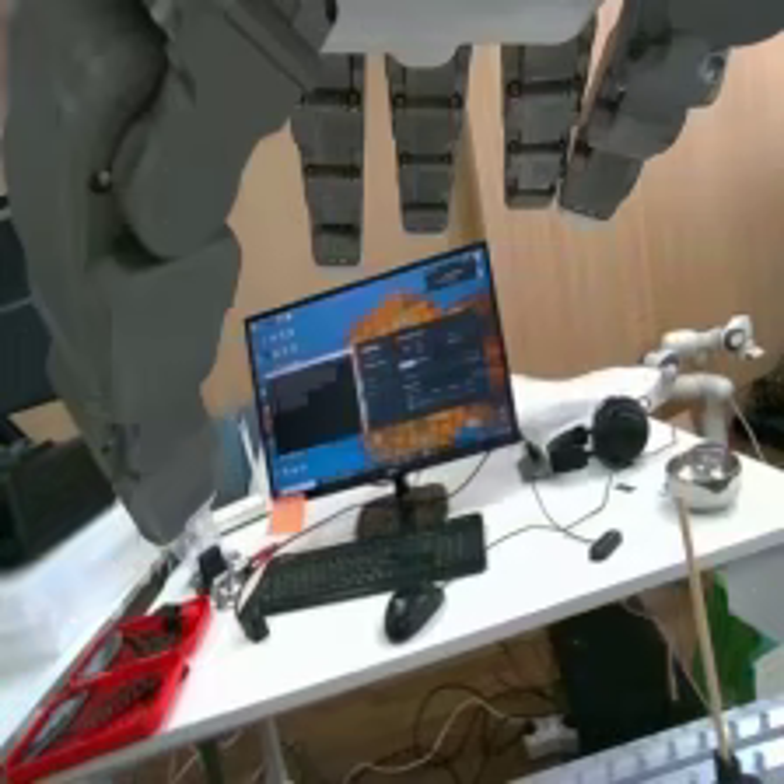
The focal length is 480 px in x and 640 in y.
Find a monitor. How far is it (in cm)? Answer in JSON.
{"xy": [400, 372], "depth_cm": 101.6}
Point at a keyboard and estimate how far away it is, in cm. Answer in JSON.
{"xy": [383, 565], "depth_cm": 85.7}
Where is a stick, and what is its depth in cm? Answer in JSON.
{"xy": [698, 600], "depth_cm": 28.7}
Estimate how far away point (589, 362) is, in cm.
254.0
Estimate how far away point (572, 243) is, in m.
2.477
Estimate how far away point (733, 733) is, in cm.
36.6
